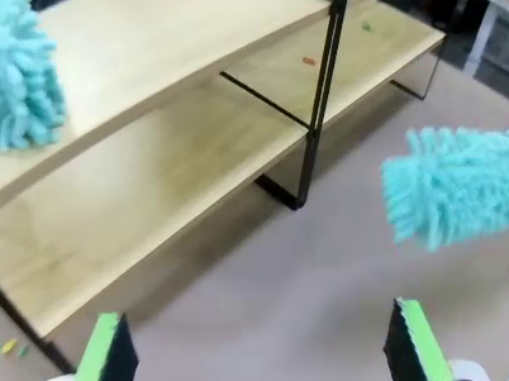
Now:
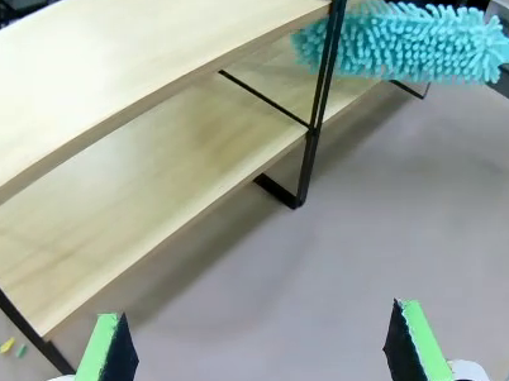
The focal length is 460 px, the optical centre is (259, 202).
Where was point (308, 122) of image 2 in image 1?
[308, 123]
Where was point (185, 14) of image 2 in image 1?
[186, 16]
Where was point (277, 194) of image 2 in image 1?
[278, 195]
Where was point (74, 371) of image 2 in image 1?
[74, 371]
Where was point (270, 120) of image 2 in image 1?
[271, 122]
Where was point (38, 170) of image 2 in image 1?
[40, 171]
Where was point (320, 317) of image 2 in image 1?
[321, 317]
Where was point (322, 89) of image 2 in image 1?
[322, 90]
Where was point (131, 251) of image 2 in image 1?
[131, 252]
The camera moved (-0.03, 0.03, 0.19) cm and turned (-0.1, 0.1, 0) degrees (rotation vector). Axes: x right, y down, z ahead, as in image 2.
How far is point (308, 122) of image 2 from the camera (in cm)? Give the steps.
In image 1: (308, 123)
Lens distortion: small
With the camera's turn undone = (308, 123) rotated by (0.1, -0.1, 0) degrees = (307, 122)
Shift in x = 307 - 308 = -1 px, too small to triangulate
Depth by eye ~ 58.2 cm
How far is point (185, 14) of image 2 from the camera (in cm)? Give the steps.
In image 1: (186, 16)
Lens distortion: too large to triangulate
Depth by eye ~ 39.6 cm
